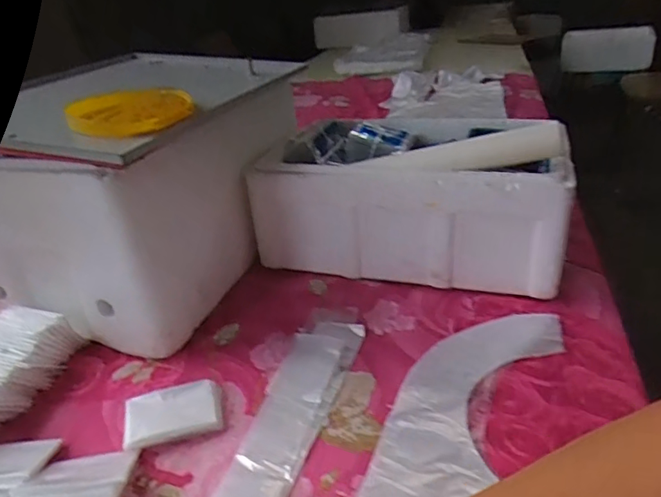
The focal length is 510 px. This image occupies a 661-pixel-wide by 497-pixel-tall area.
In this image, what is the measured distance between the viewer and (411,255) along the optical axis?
0.636m

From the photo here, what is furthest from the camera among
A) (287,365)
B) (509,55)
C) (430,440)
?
(509,55)

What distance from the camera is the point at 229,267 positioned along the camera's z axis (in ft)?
2.163

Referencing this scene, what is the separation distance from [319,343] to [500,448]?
0.712 ft

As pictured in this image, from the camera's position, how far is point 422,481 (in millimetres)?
426

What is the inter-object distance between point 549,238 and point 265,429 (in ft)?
1.227

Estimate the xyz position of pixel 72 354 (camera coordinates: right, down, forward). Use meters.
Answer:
(-0.297, 0.122, 0.591)

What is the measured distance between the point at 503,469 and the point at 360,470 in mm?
121

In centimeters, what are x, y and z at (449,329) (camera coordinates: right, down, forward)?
(13.6, 9.2, 58.5)

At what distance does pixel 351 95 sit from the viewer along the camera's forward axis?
1539 millimetres

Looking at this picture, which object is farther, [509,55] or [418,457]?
[509,55]

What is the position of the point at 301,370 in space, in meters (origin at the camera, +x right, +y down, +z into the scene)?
(-0.030, 0.130, 0.546)

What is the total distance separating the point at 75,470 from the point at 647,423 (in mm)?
439

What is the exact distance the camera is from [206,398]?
0.509 metres

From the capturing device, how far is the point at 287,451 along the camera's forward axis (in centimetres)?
46.0

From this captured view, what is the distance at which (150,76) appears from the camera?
0.833 m

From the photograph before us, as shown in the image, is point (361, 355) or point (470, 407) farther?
point (361, 355)

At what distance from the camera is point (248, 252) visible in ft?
2.277

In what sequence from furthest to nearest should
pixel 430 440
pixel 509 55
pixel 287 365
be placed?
pixel 509 55
pixel 287 365
pixel 430 440

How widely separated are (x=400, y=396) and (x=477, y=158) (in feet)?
0.942

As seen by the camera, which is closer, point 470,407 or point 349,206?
point 470,407

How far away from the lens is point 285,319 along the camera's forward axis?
62.1cm

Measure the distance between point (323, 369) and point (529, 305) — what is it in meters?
0.260
